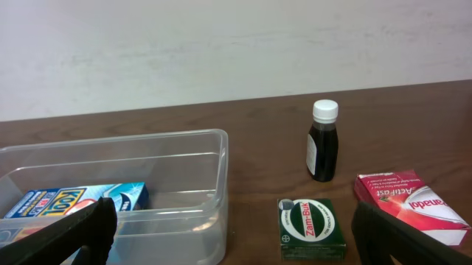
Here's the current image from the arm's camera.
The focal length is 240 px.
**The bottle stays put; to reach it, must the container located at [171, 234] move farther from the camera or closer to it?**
Farther.

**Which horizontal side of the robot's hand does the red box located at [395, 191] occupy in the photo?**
Right.

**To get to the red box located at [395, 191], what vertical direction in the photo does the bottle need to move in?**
Down.

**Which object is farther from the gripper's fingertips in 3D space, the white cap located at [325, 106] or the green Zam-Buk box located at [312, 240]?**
The white cap.

